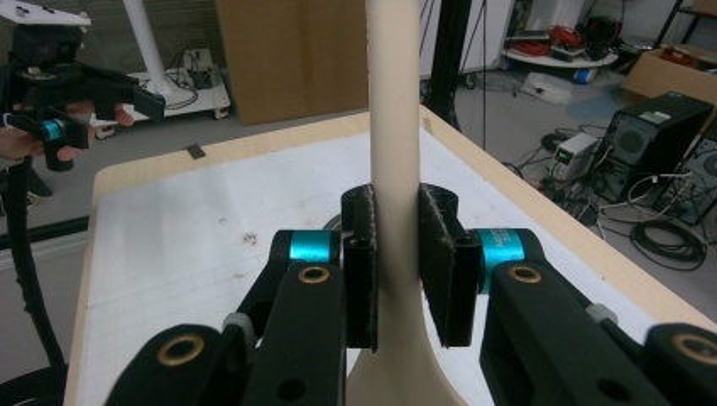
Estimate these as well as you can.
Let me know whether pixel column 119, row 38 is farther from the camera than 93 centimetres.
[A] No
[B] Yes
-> [B]
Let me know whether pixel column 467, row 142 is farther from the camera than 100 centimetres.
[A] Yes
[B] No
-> [B]
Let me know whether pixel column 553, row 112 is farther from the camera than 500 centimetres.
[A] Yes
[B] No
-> [B]
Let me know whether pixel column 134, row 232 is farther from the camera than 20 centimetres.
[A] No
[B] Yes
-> [B]
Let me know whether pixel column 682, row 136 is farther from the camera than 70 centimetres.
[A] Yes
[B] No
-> [A]
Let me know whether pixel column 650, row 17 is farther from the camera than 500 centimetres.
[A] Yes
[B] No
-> [B]
